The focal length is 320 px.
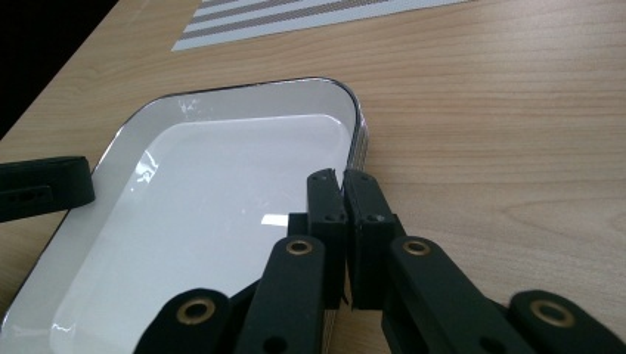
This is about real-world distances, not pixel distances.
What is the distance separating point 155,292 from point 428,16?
0.21 meters

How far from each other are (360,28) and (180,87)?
0.14m

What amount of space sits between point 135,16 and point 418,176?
39.5cm

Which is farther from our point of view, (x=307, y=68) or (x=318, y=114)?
(x=307, y=68)

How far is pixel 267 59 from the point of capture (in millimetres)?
228

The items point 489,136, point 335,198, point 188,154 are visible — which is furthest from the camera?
point 188,154

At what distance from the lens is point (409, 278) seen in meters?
0.06

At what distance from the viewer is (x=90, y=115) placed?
285mm

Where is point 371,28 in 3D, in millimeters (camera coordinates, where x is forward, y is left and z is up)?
(204, -38, 94)

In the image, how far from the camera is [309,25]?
0.756 feet

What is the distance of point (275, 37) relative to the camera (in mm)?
240

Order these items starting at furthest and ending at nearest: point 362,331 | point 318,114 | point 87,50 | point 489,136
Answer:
point 87,50, point 318,114, point 489,136, point 362,331

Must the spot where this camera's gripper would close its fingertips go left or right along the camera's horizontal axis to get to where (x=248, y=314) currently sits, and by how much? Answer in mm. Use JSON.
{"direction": "left", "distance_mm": 19}

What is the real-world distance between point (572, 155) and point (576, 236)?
1.30 inches

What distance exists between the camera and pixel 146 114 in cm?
19.4

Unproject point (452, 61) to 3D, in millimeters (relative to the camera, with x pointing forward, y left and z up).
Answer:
(166, -73, 60)

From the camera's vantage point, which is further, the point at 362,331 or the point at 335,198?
the point at 362,331

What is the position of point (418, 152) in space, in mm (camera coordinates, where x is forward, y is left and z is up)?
(146, -48, 11)

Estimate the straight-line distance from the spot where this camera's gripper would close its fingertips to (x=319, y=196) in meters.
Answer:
0.03

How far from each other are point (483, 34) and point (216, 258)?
17.6cm

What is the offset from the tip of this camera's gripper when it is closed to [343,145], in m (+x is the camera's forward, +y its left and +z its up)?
(0.043, -0.006, 0.022)

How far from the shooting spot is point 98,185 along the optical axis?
0.18m

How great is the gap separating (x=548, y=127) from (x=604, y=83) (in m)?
0.03

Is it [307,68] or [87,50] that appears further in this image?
[87,50]

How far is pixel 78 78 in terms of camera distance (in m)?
0.34

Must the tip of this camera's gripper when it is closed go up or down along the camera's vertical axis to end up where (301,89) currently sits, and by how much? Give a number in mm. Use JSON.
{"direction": "up", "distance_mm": 50}

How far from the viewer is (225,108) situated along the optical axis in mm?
187
